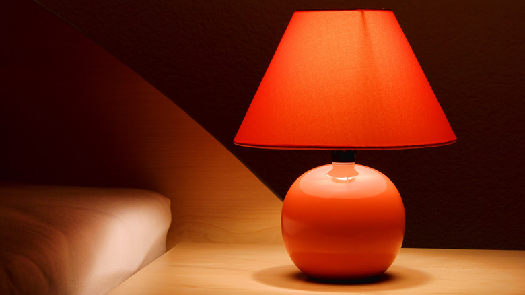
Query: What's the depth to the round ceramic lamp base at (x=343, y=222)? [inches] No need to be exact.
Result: 41
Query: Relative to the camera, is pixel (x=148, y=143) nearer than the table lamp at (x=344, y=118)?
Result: no
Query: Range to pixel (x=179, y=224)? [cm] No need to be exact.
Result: 134
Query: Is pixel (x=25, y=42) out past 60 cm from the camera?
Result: yes
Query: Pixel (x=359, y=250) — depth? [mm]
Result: 1042
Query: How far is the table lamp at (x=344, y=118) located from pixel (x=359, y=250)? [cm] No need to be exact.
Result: 16
